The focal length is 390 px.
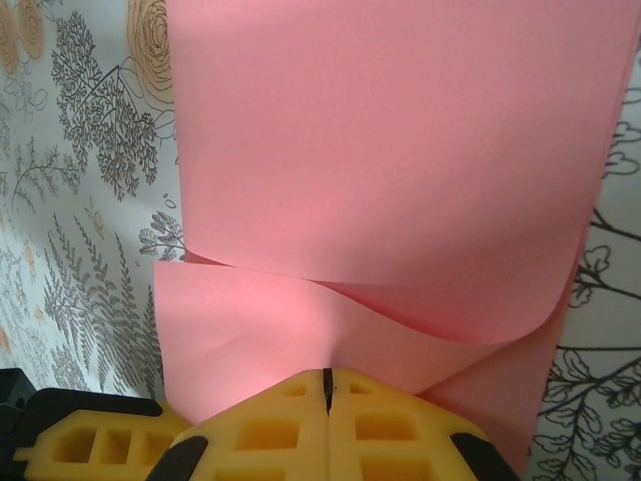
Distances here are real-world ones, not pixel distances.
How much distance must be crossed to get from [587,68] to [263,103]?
6.3 centimetres

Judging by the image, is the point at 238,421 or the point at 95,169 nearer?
the point at 238,421

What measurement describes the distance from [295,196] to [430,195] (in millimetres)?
32

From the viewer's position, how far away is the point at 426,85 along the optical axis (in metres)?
0.066

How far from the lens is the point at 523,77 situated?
0.185 ft

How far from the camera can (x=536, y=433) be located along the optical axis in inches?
2.61

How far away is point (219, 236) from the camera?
0.364 feet

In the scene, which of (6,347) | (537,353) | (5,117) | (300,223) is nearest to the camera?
(537,353)

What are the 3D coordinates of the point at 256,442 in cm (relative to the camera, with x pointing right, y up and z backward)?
(-1.2, -3.7, -7.0)

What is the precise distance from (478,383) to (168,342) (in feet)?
0.344

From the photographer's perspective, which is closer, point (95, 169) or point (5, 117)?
point (95, 169)

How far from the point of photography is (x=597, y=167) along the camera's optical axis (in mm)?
53

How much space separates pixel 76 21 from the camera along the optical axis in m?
0.140

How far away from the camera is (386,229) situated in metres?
0.077

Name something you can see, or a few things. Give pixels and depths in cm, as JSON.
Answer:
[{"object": "paper", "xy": [260, 150], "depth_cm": 9.4}]

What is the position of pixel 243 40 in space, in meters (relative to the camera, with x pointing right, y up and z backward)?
(-0.018, 0.046, -0.090)

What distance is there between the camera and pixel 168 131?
118mm

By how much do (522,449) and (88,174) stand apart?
175 mm
